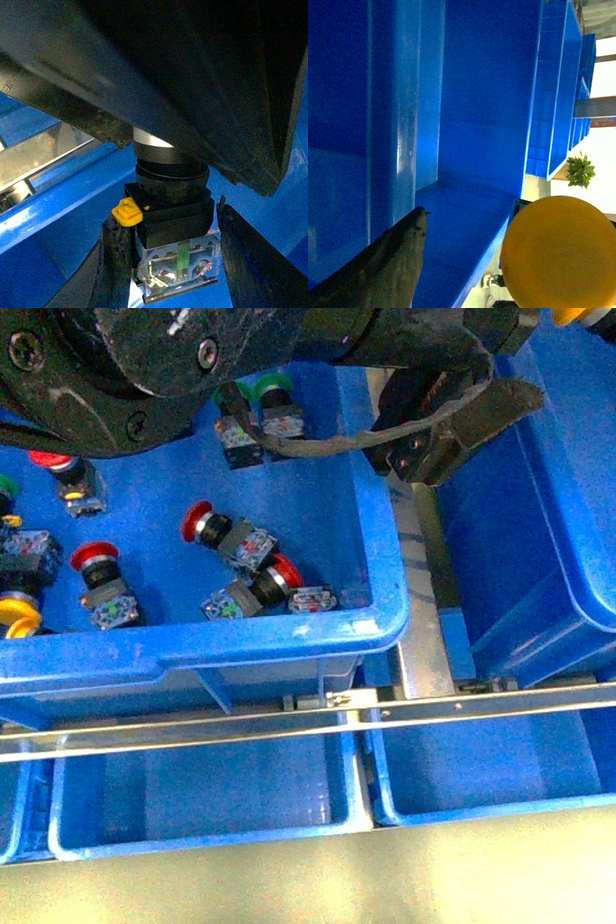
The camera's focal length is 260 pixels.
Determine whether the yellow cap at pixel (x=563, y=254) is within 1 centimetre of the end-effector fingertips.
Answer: No
